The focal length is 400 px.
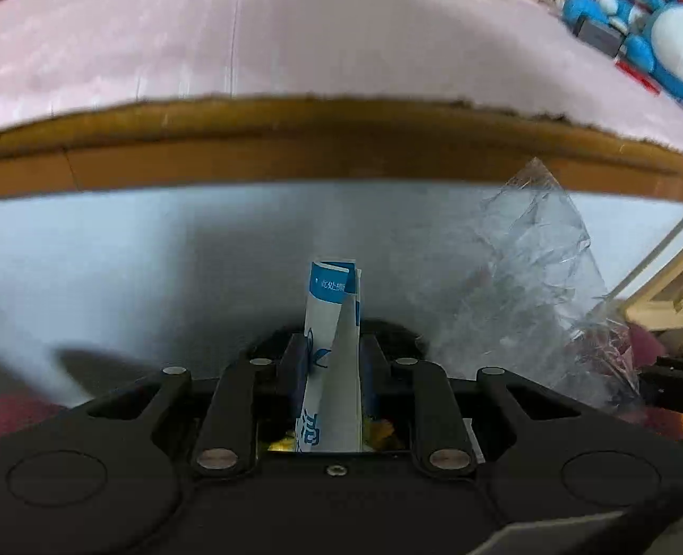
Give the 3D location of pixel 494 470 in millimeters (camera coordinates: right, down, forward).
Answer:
(25, 32, 57)

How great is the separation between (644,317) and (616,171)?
46.2cm

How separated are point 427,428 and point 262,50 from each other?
0.675 ft

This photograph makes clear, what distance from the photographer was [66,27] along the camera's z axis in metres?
0.200

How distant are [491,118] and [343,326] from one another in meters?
0.150

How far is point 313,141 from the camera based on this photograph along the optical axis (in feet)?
0.667

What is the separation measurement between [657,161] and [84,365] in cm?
67.9

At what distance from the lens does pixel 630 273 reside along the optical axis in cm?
50.7

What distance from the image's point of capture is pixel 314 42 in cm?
20.8

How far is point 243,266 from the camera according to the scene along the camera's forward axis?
0.320m

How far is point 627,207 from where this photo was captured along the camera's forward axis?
0.358 meters

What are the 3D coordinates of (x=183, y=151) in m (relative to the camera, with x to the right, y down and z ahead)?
(-0.085, -0.067, 0.195)

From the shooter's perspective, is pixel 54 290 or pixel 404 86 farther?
pixel 54 290

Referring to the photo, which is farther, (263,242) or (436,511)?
(263,242)

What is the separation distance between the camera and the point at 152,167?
202 mm

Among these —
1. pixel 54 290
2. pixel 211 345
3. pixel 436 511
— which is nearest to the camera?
pixel 436 511

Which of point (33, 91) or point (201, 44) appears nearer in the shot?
point (33, 91)

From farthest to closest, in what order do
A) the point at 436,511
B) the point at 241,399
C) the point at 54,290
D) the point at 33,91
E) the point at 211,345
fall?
the point at 211,345, the point at 54,290, the point at 33,91, the point at 241,399, the point at 436,511

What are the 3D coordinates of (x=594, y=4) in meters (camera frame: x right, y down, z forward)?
(0.393, -0.408, 0.409)

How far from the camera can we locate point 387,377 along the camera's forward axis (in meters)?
0.100

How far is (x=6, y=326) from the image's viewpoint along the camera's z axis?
0.361 metres

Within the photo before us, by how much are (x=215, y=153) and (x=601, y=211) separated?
375 millimetres
